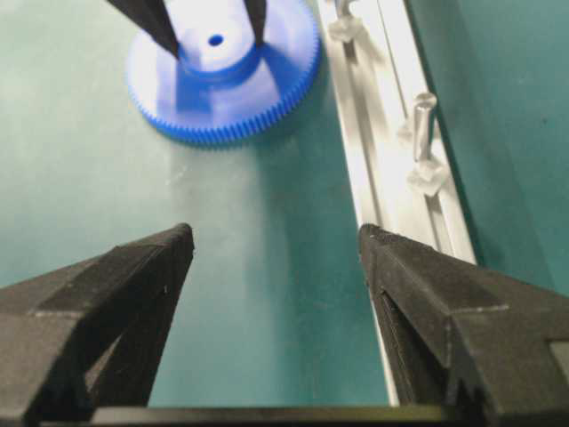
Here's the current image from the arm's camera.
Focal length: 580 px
Operator: Is a rail in the frame?
Robot: yes
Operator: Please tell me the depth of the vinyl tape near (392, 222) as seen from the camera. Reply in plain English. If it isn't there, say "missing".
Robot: missing
Operator: what is distance between the surface at (449, 60) and the surface at (20, 237)
Reply in plain English.
Robot: About 0.312 meters, straight-line.
Operator: From where this photo was taken, how far away is the teal mat near (99, 187)? Reply in plain English. If it isn't there, say "missing".
Robot: Around 0.397 meters.
